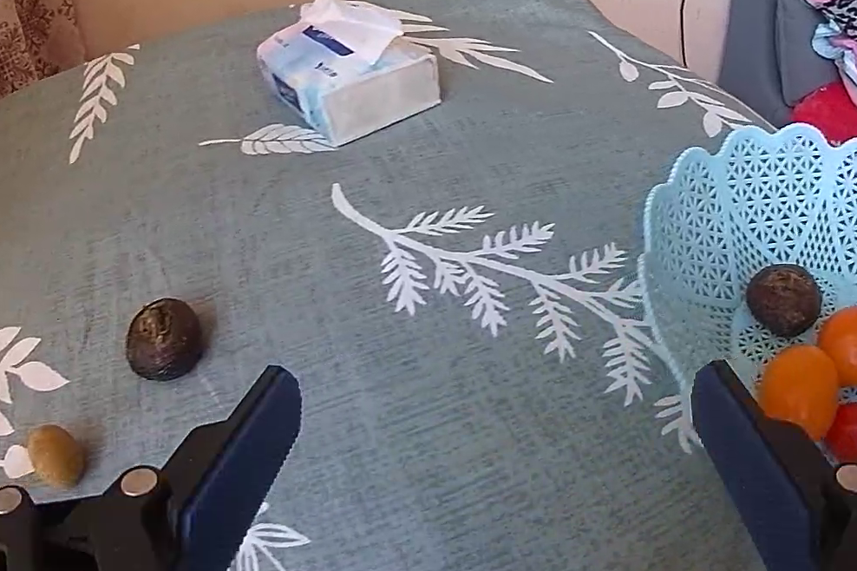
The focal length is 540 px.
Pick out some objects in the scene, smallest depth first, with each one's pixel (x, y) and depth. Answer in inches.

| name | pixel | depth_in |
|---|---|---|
| orange fruit | [799, 386] | 6.8 |
| dark brown round fruit | [165, 338] | 7.9 |
| dark brown round fruit | [785, 299] | 8.5 |

